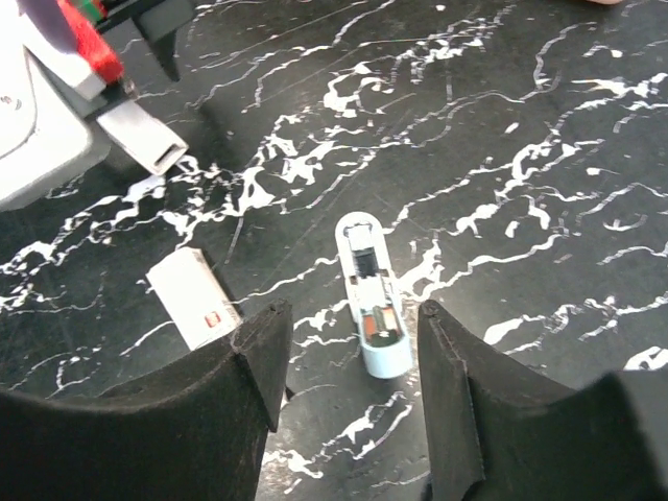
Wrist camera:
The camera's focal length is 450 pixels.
the small white block near (194, 297) distance from lens (mm): 263
the point at (242, 282) z-depth (mm): 283
distance from camera to the stapler near (373, 308) (mm): 251
camera depth of the point at (230, 384) (mm): 87
camera-to-point at (529, 68) distance (mm): 298
measured depth of the point at (516, 304) (mm): 265
